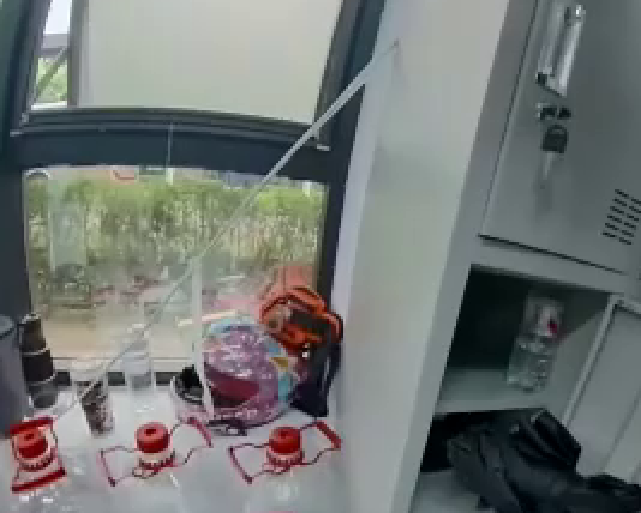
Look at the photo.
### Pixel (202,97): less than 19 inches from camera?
No

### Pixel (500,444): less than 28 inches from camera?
Yes

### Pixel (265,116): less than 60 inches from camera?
Yes

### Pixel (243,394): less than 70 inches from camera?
Yes

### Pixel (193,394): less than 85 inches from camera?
Yes

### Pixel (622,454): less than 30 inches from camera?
Yes

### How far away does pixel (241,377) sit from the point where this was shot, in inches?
About 34.2 inches

